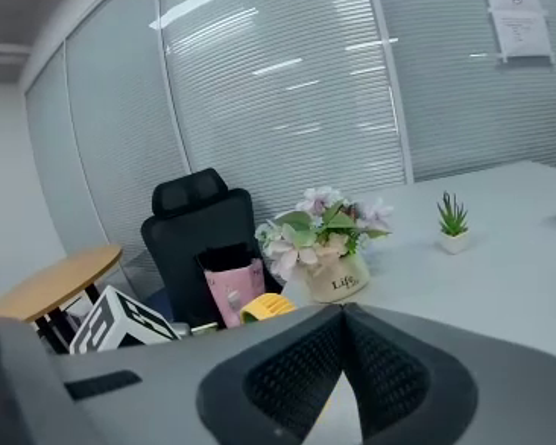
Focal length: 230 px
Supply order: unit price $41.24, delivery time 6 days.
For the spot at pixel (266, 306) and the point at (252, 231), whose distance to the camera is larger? The point at (252, 231).
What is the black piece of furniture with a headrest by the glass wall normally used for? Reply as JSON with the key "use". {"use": "sitting on"}
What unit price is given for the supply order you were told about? $41.24
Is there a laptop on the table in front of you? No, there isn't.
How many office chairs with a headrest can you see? You can see one office chair with a headrest.
